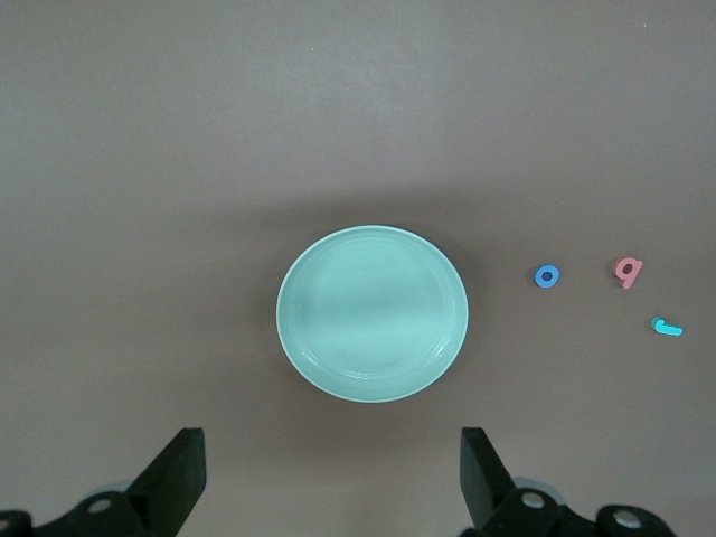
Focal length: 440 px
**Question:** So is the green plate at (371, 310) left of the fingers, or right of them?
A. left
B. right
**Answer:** B

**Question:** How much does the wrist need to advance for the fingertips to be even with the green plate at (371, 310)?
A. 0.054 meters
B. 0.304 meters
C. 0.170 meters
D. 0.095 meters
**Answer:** B

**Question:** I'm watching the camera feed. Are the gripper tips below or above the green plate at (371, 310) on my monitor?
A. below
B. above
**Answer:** A

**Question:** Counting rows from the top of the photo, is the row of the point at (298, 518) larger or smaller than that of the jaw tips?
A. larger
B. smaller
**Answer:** A

